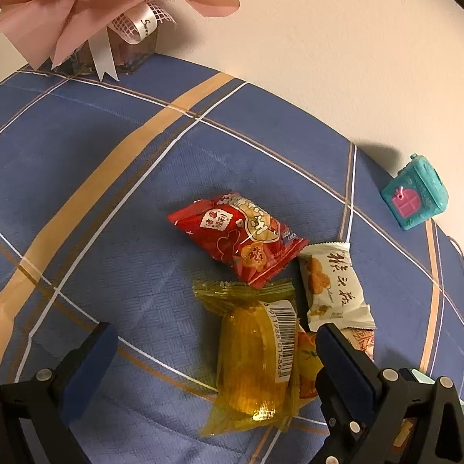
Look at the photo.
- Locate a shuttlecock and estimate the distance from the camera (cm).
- I can't tell, because I don't see any shuttlecock.
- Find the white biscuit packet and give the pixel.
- [333, 289]
